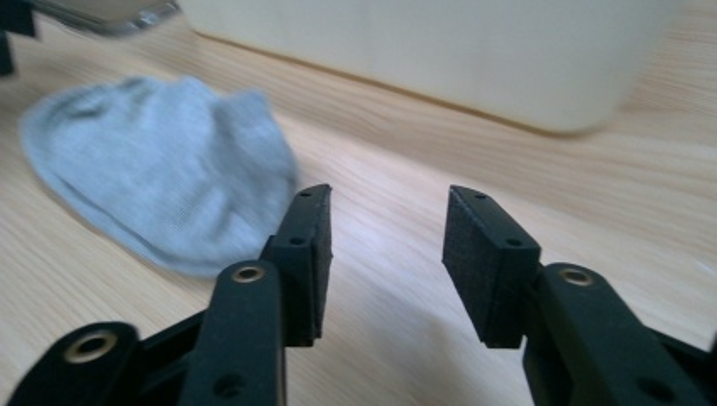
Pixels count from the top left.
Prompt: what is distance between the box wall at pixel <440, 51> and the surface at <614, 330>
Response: 13.9 cm.

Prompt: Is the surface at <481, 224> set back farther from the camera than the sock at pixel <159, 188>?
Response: No.

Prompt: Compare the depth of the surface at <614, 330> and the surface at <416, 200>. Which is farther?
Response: The surface at <416, 200>.

